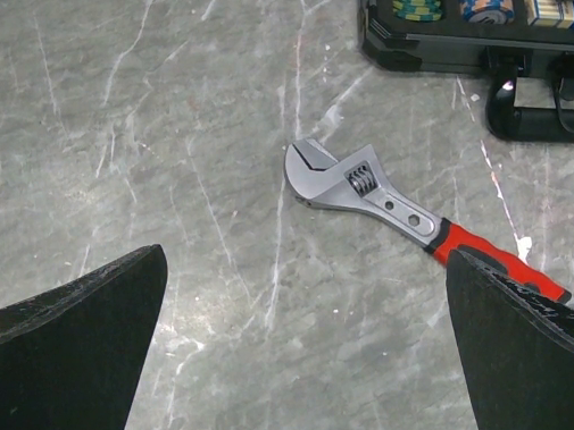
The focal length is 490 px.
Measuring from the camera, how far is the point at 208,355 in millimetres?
330

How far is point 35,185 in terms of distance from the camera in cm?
35.2

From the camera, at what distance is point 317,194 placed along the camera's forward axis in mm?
346

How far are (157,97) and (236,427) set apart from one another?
241 mm

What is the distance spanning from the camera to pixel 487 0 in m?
0.332

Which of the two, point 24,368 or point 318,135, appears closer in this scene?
point 24,368

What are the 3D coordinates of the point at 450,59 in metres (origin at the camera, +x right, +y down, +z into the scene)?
(0.126, -0.120, 0.364)

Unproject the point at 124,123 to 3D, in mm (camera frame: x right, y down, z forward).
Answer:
(-118, -68, 368)

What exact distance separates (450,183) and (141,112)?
0.240m

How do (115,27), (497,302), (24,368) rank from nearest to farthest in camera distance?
(24,368)
(497,302)
(115,27)

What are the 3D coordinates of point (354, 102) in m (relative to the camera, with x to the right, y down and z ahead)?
(0.054, -0.089, 0.383)

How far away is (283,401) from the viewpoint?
0.326 metres

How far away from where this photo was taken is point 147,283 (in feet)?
0.454

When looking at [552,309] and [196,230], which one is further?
[196,230]

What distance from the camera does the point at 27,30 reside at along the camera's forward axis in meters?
0.382

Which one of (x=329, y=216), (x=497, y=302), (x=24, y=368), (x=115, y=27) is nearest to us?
(x=24, y=368)

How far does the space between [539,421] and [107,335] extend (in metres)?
0.090

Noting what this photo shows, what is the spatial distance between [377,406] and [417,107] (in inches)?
8.94

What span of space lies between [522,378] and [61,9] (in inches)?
16.37

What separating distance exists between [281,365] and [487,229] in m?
0.182

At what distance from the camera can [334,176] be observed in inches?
13.78

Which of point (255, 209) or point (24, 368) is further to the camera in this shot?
point (255, 209)

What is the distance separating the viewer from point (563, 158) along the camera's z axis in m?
0.381
